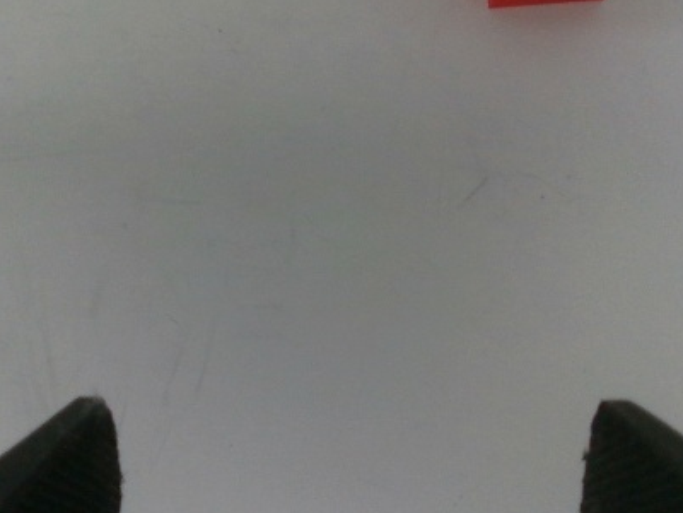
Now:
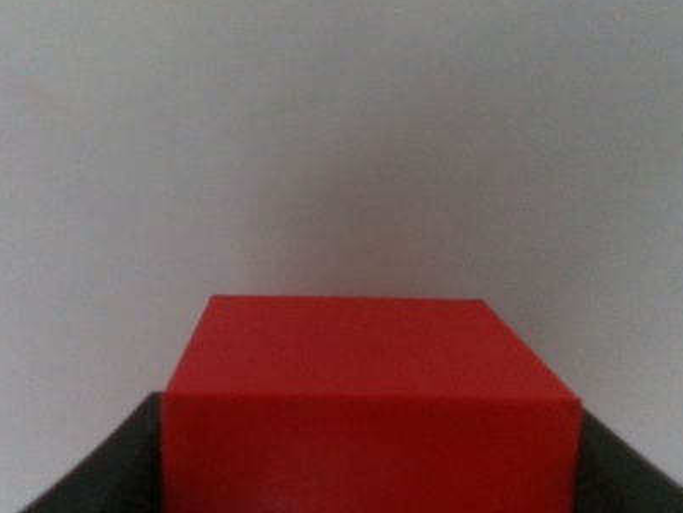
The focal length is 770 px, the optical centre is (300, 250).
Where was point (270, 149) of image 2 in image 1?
out of view
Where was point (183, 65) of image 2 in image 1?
out of view
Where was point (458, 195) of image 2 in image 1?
out of view
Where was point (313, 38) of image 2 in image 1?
out of view
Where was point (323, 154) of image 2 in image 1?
out of view
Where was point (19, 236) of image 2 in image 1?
out of view
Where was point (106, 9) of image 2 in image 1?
out of view
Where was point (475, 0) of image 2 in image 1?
out of view
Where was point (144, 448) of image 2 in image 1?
on the gripper
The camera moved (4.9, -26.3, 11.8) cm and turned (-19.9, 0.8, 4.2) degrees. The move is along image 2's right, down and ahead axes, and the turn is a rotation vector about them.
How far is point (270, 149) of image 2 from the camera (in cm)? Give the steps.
Same point in image 1: out of view, so can't triangulate
Estimated depth ≈ 14.7 cm
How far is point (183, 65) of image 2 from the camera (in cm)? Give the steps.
Same point in image 1: out of view, so can't triangulate
Estimated depth ≈ 14.5 cm
